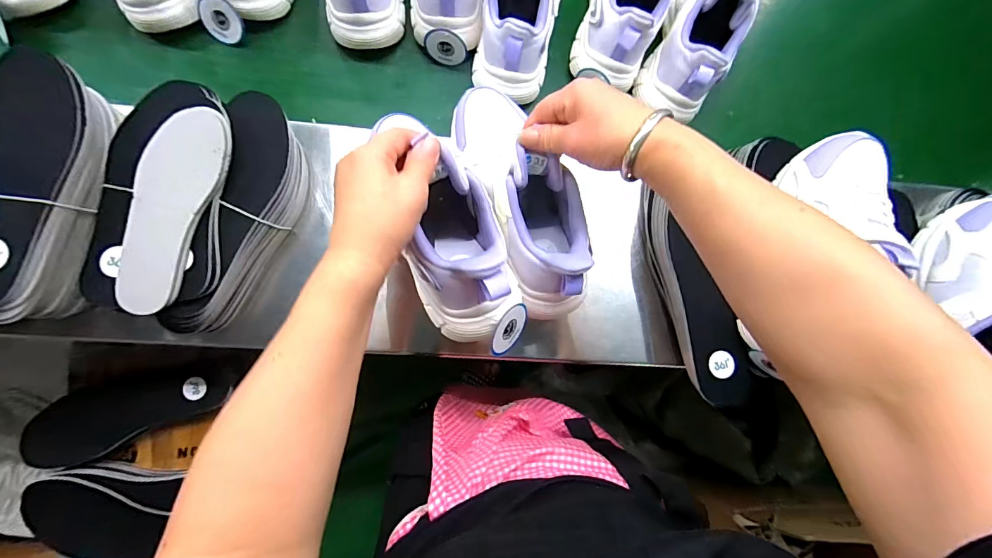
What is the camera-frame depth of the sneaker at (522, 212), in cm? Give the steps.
Edges: (474, 87), (573, 312)
Real size parallel to the image plane ≈ 22.3 cm
Size in pixels = sqrt((573 - 474)^2 + (312 - 87)^2) = 246 px
Focal length ≈ 420 px
Depth = focal length * real size / size in pixels = 420 * 22.3 / 246 = 38.1 cm
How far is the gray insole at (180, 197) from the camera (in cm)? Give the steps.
Edges: (200, 106), (139, 315)
Real size parallel to the image plane ≈ 18.6 cm
Size in pixels = sqrt((200 - 139)^2 + (315 - 106)^2) = 218 px
Depth = focal length * real size / size in pixels = 420 * 18.6 / 218 = 35.8 cm
